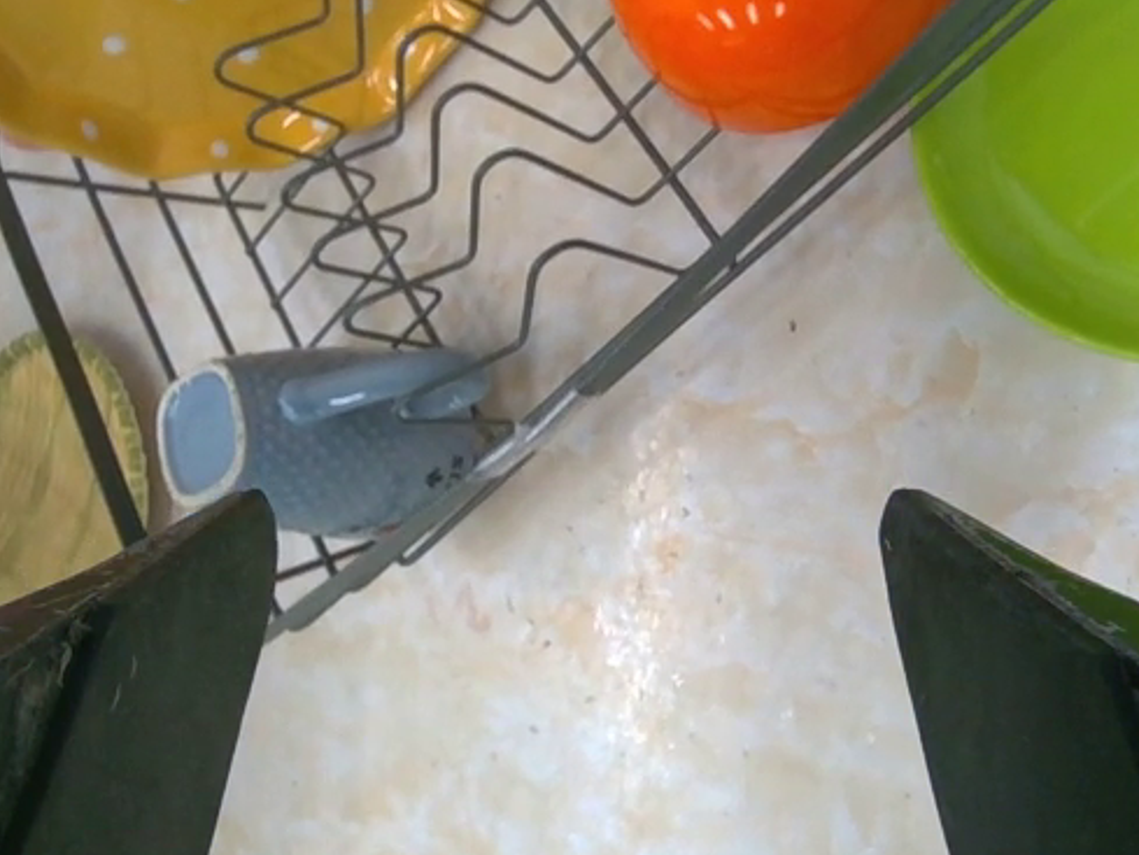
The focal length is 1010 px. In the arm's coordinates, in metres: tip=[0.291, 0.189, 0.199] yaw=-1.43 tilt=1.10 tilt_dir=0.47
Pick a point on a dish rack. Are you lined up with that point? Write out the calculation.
Dish rack: at (355, 248)
Where the gripper would land if lowered vertically: (915, 507)
Offset right in the image: about -0.233 m
Offset up in the image: about 0.111 m
Image right, in the arm's axes = (cos(yaw), sin(yaw)) = (cos(-1.43), sin(-1.43)) = (0.140, -0.990)
Image up, in the arm's axes = (-sin(yaw), cos(yaw)) = (0.990, 0.140)
Move = offset right * image right + offset up * image up = -0.233 * (0.140, -0.990) + 0.111 * (0.990, 0.140) = (0.077, 0.246) m
New position = tip + move = (0.291, 0.189) + (0.077, 0.246) = (0.368, 0.435) m
Distance to move = sqrt(0.077^2 + 0.246^2) = 0.258 m
Lined up (within 0.02 m)? 0.258 >= 0.02, so no
